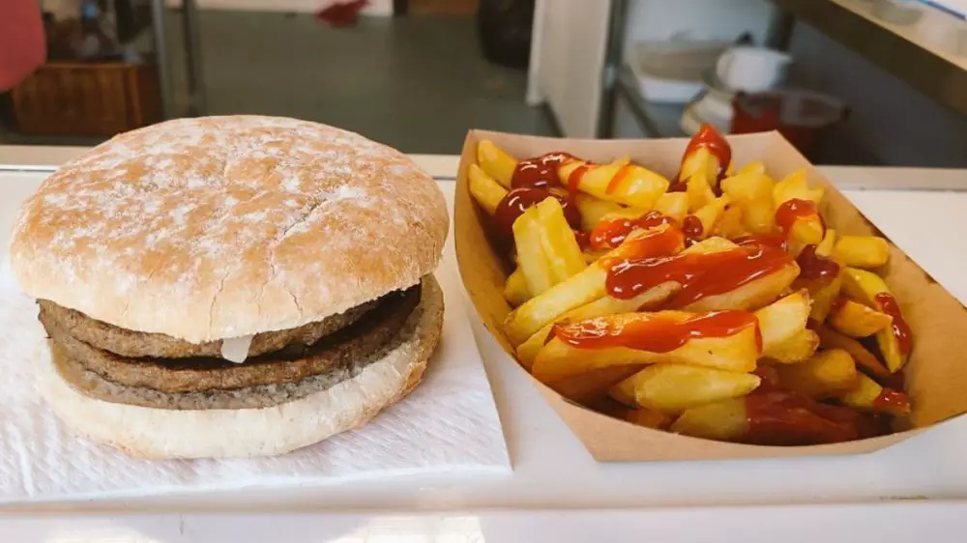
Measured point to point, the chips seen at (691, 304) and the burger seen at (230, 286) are 12.5 cm apart.
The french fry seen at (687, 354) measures 1.3 cm across.
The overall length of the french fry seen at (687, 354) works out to 5.8 cm.
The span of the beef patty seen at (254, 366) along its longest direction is 9.0 cm.
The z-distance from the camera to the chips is 32.7 cm.
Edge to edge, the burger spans 10.9 cm.
